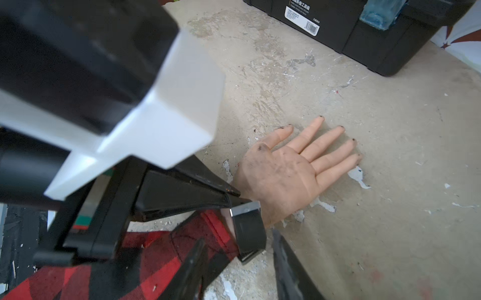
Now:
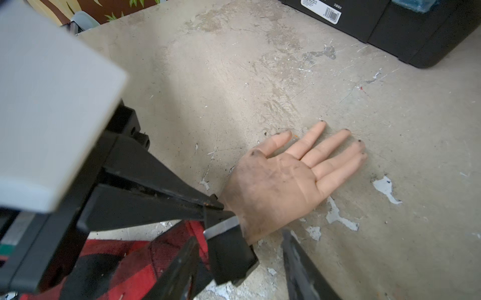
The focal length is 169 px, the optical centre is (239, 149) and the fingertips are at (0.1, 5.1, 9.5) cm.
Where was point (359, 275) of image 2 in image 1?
[337, 249]
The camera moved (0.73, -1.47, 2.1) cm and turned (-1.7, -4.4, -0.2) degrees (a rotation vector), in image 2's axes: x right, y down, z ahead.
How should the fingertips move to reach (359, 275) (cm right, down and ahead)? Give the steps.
Same point in image 1: (337, 249)
Lens distortion: small
Corrected for the turn = (337, 249) rotated by (1.7, 4.4, 0.2) degrees = (353, 247)
Parallax in y = 247 - 275 = -28 px
Pixels from centre = 247 - 149 = 98 px
Depth = (focal length · move down - pixels from centre · move ahead) / parallax = (169 · (-1.47) - 98 · 2.1) / (-28) = (-248.43 - 205.8) / (-28) = -454.23 / (-28) = 16.2 cm
Right of the camera ≈ 11.6 cm
Down from the camera ≈ 11.3 cm
From the fingertips = (right, down, depth) - fingertips = (11.6, 11.3, 16.2) - (0.1, 5.1, 9.5) = (11.5, 6.2, 6.7) cm
If I closed now, would that point be between the fingertips? no
